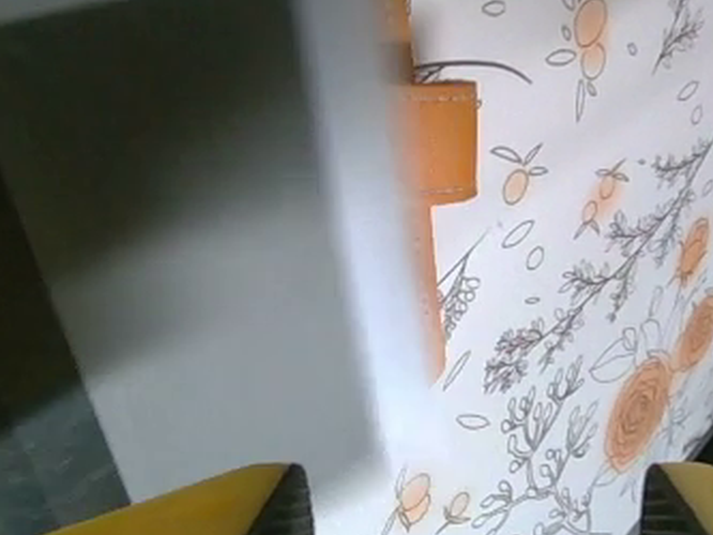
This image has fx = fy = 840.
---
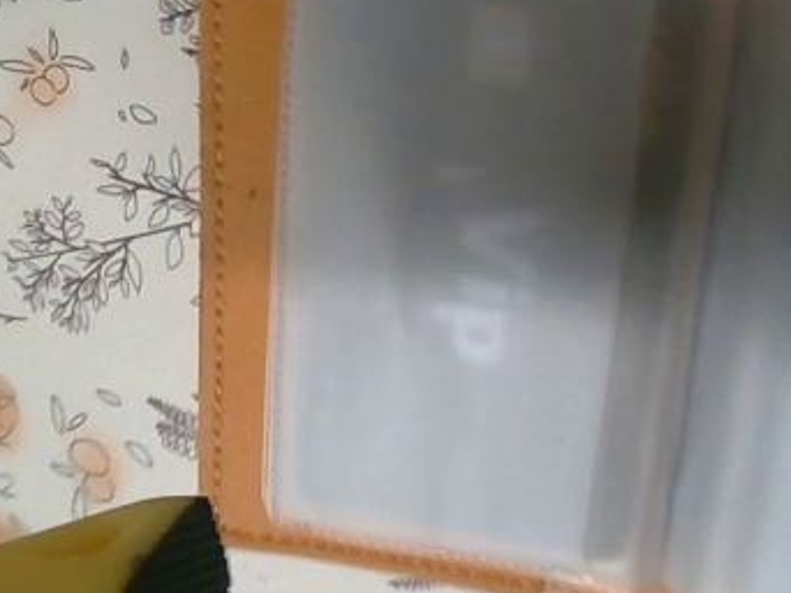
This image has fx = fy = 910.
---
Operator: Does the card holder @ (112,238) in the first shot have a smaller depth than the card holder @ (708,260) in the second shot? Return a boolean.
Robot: true
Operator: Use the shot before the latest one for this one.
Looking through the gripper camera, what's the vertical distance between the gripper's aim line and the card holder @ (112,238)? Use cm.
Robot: 2.3 up
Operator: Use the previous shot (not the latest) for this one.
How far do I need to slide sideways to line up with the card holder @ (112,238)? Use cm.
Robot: 4.4 to the left
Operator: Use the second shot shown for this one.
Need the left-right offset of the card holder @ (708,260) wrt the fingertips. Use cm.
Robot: 2.3 to the right
